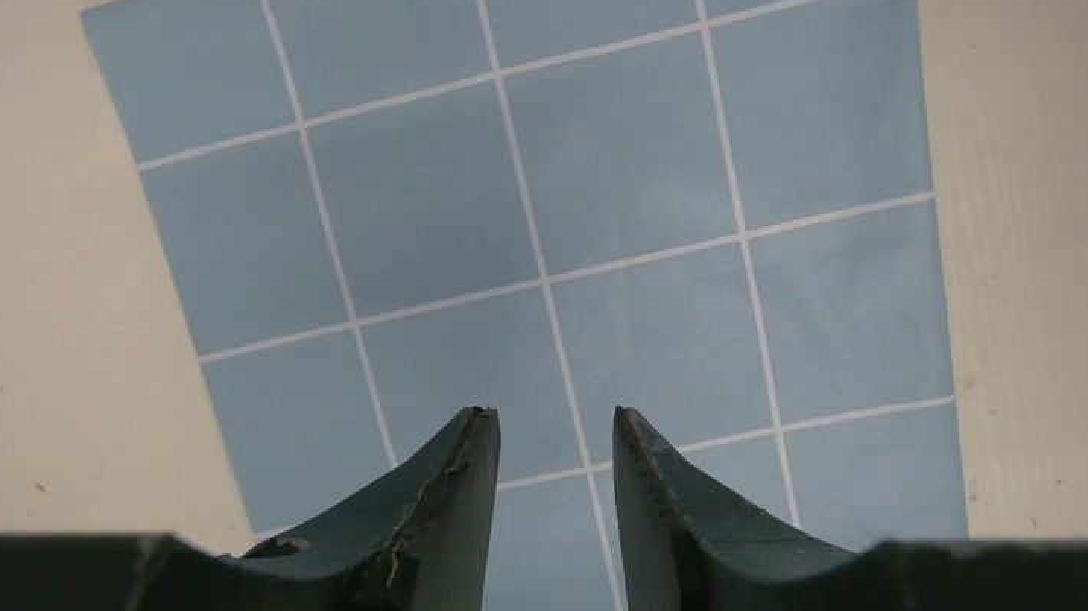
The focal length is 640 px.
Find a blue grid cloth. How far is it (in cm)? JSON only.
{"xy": [543, 196], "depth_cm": 26.5}
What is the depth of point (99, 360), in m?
0.275
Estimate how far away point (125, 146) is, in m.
0.264
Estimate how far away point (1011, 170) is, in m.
0.265
